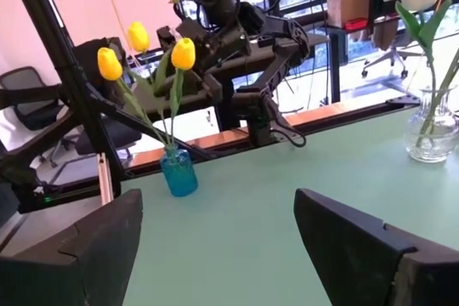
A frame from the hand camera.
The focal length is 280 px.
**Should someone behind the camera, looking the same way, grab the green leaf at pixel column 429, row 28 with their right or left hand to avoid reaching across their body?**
right

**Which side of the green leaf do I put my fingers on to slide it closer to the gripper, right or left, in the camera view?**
right

